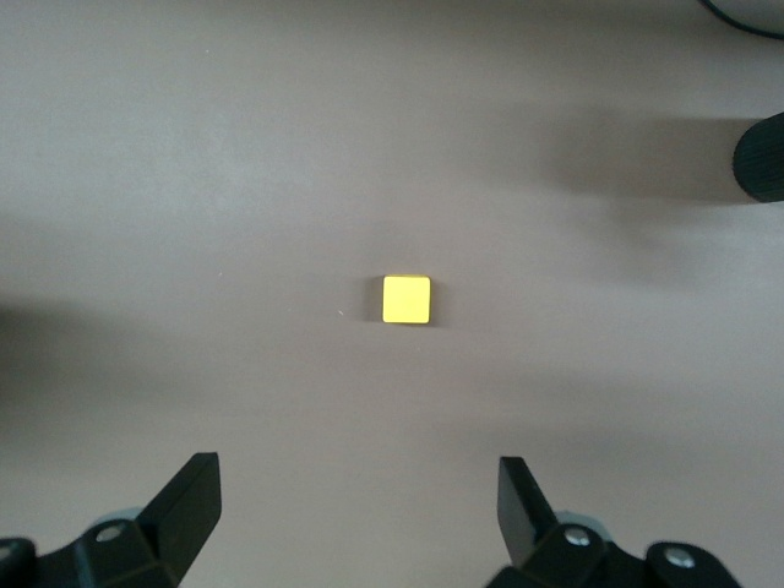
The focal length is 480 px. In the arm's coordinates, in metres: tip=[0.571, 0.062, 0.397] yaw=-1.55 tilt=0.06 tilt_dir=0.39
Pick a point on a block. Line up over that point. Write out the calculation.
Block: pixel (407, 293)
Where the gripper would land: (390, 325)
Offset right in the picture ≈ 0.020 m
Offset up in the picture ≈ 0.041 m
Picture right, in the arm's axes = (cos(yaw), sin(yaw)) = (cos(-1.55), sin(-1.55)) = (0.021, -1.000)
Picture up, in the arm's axes = (-sin(yaw), cos(yaw)) = (1.000, 0.021)
Move = offset right × picture right + offset up × picture up = 0.020 × (0.021, -1.000) + 0.041 × (1.000, 0.021) = (0.041, -0.019) m
Goal = tip + move = (0.571, 0.062) + (0.041, -0.019) = (0.612, 0.043) m
Length of the move = √(0.041² + (-0.019)²) = 0.045 m
Lined up already (within 0.02 m)? 0.045 ≥ 0.02, so no
